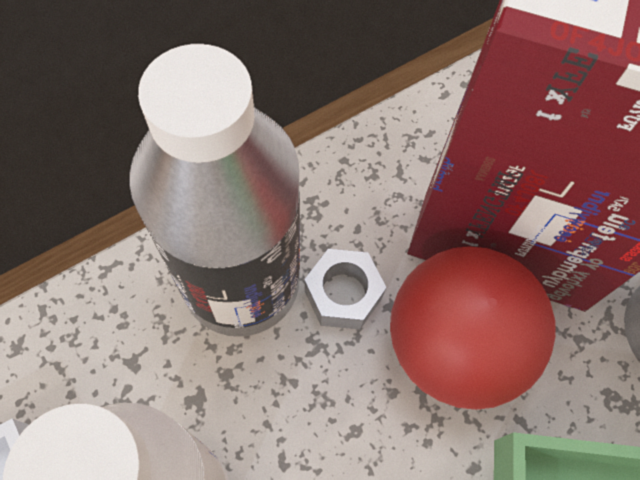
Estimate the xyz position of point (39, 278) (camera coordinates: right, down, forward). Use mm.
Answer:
(-400, 55, 943)

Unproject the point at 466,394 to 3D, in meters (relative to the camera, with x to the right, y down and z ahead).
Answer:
(0.056, 0.059, 0.252)

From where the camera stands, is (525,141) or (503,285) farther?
(503,285)

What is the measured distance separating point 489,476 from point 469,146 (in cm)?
14.7

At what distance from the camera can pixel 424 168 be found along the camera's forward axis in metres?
0.34

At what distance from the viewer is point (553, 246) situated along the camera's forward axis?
0.27 m

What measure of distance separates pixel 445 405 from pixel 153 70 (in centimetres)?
19.5

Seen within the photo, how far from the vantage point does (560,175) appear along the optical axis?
0.22m

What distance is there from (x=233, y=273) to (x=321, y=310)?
0.07 metres

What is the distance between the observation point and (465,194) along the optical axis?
0.26 metres

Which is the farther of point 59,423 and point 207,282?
point 207,282

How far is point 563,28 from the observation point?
0.18 meters

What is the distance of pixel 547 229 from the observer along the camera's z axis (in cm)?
25.8

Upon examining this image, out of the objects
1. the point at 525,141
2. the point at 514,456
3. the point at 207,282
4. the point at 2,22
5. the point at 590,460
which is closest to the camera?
the point at 525,141

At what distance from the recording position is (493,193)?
0.812 ft

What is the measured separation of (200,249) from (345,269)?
0.12 m

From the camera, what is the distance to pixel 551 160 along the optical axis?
0.22 metres
